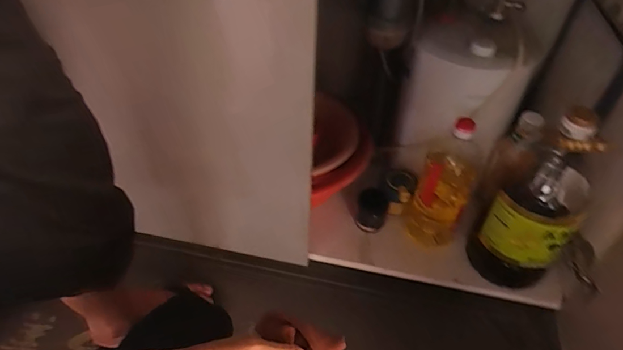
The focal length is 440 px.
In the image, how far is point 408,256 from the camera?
87.5cm

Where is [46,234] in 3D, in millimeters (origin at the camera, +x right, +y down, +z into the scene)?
(-293, 67, 500)

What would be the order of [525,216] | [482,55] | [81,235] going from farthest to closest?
[482,55] > [525,216] > [81,235]

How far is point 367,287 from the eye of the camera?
0.898m

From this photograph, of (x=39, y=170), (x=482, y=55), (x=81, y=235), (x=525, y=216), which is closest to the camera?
(x=39, y=170)

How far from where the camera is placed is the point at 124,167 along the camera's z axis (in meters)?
0.758

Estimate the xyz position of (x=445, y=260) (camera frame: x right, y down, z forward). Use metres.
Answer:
(0.264, 0.168, 0.847)

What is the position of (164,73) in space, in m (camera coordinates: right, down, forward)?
(-0.191, -0.133, 0.588)

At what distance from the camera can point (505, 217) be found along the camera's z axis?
70.6cm

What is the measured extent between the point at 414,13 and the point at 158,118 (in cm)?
45.1

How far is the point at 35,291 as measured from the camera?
0.560 meters

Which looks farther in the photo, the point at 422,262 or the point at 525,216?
the point at 422,262

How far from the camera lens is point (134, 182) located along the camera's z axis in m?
0.782

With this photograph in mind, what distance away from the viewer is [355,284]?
901 millimetres

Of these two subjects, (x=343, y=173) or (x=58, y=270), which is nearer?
(x=58, y=270)

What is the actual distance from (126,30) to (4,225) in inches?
9.57

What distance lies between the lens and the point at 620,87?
0.703 metres

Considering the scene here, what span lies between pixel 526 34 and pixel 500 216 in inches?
15.46

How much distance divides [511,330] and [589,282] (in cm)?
21.3

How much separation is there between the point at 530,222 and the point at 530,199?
0.038 m

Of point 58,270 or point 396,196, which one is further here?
point 396,196

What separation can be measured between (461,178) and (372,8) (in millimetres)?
335

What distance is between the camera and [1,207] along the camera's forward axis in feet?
1.487
